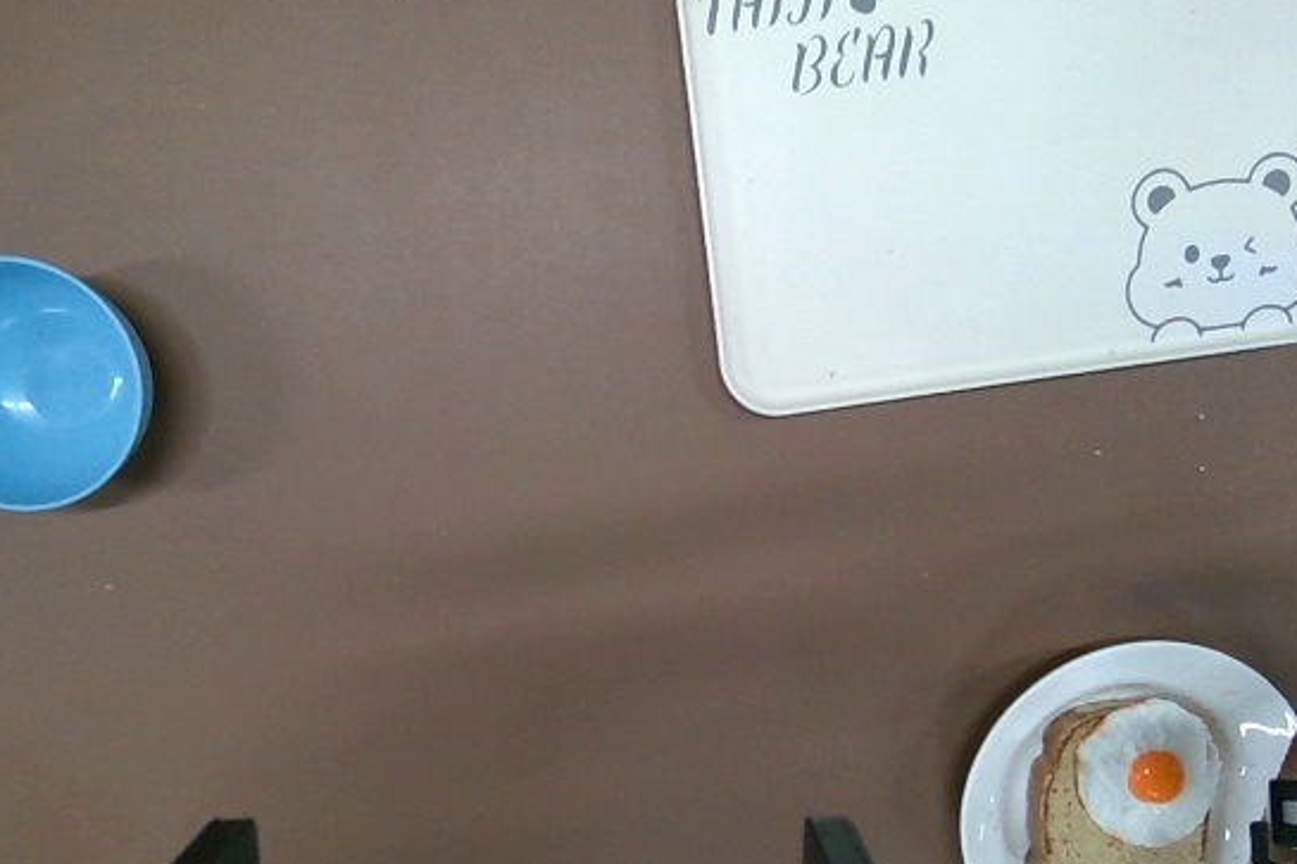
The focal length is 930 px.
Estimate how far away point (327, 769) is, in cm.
58.3
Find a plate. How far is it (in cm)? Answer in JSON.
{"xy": [1255, 727], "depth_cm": 57.4}
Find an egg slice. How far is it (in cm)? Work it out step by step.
Location: (1148, 765)
Edge pixels: (1082, 803), (1213, 745)
Size in pixels = sqrt((1213 - 1082)**2 + (803 - 745)**2) = 143 px
Real size ~ 8.8 cm
Depth = focal length * real size / size in pixels = 930 * 8.8 / 143 = 57.2 cm
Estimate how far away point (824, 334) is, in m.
0.55
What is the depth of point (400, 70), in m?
0.52
